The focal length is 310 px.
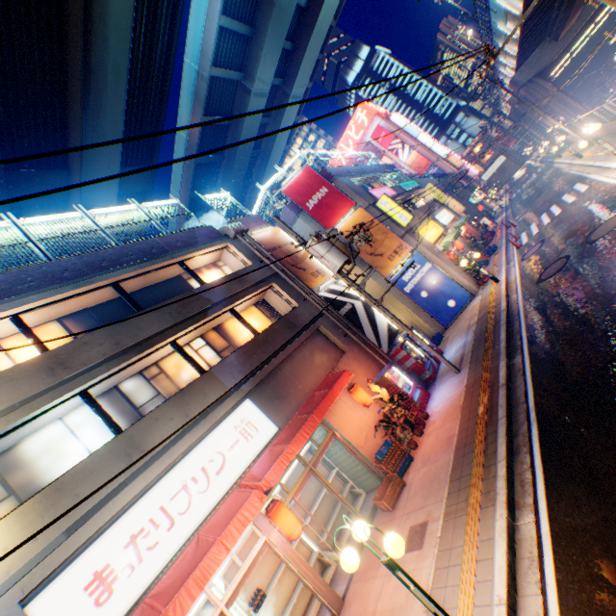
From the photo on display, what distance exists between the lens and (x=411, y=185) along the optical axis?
101 feet

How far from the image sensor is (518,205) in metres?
32.4

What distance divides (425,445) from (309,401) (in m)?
3.99

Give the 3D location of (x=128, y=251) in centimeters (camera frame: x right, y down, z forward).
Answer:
(-679, -213, 1165)

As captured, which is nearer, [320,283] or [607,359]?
[607,359]

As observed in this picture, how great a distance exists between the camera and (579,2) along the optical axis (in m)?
24.6

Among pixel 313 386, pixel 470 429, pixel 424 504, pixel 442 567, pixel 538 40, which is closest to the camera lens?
pixel 442 567

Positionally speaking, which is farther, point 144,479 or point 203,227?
point 203,227

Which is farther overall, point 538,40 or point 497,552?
point 538,40

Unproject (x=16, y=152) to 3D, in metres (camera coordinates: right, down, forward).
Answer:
(-17.27, -9.22, 18.27)

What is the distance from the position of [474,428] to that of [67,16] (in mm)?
25981

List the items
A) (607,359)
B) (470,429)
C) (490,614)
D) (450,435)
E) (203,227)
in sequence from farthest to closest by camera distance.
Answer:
(203,227)
(450,435)
(470,429)
(607,359)
(490,614)

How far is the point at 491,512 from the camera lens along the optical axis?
5.82 metres

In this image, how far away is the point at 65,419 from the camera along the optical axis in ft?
26.8

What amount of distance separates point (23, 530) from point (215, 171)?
3102 centimetres

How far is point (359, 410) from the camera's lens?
1167 cm

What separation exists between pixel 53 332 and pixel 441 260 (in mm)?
19503

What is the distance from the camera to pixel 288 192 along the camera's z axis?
66.9 ft

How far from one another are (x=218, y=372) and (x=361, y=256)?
12502mm

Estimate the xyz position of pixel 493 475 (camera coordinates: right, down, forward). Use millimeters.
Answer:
(3891, 3527, 6469)

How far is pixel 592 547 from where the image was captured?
13.9 feet

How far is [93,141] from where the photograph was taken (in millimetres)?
19625

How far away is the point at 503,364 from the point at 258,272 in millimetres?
10285
